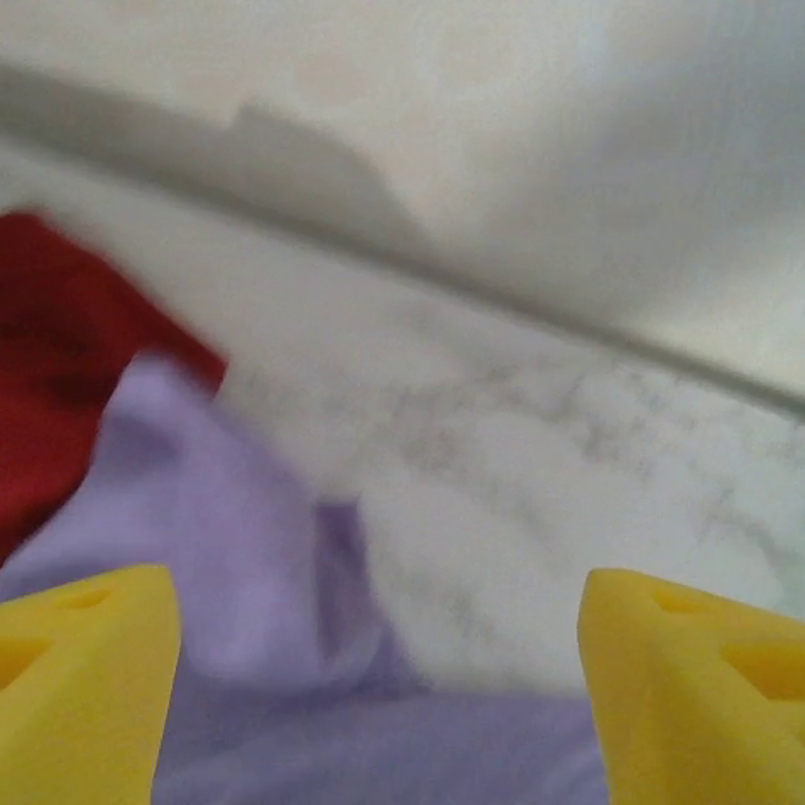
Q1. Would moving the gripper 0.07 m in its pointing direction leave it still before the purple t-shirt located at (301, 707)?
A1. yes

Q2. To point directly at the purple t-shirt located at (301, 707), which way does the arm need to shift in the wrist camera view, upward or downward? Use a full sentence.
A2. In the camera picture, the vertical way to aim at the purple t-shirt located at (301, 707) is down.

Q3. What lateral offset separates the purple t-shirt located at (301, 707) from the gripper's fingertips? [meters] Round it. Use a full sentence.
A3. In the left-right direction, the purple t-shirt located at (301, 707) is displaced from the claw by 0.03 m to the left.

